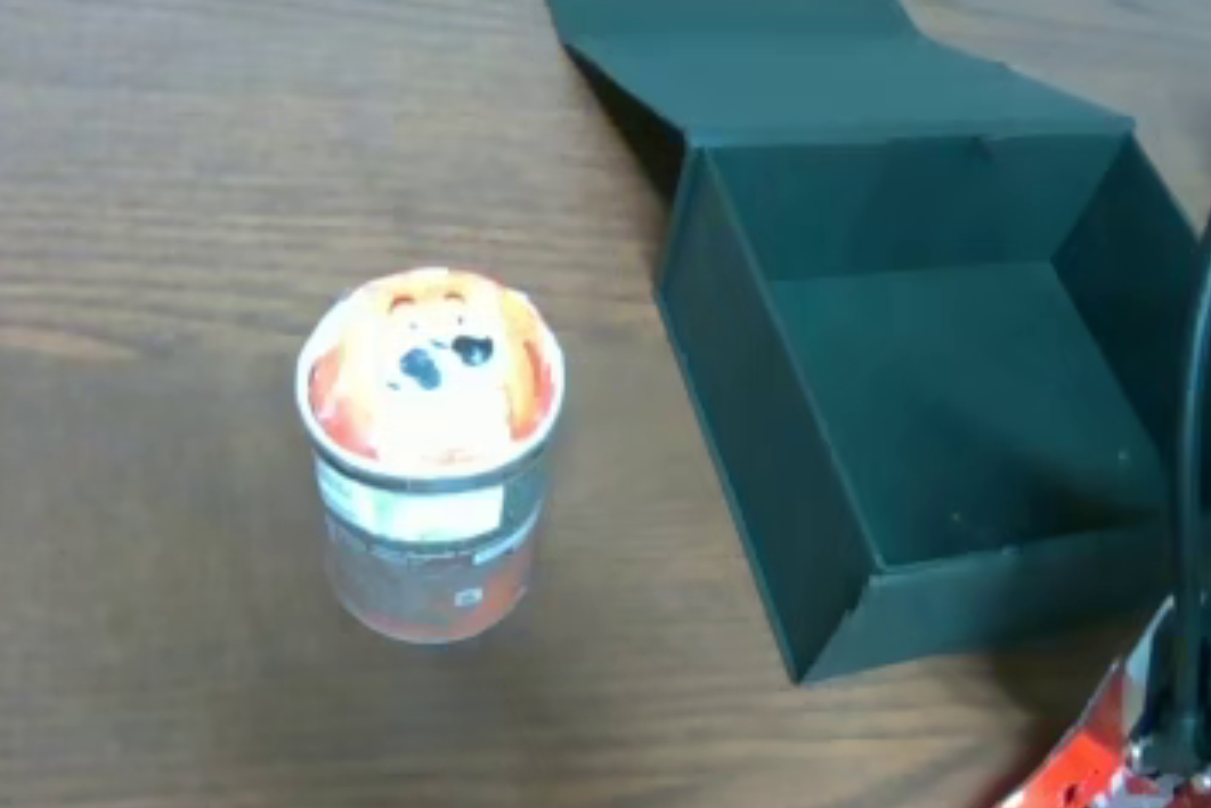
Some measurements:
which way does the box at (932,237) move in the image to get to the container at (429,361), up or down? down
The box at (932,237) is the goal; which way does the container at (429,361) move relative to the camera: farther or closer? farther
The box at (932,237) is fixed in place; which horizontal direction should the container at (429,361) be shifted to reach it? right
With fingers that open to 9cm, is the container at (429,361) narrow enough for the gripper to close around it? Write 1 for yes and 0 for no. 1
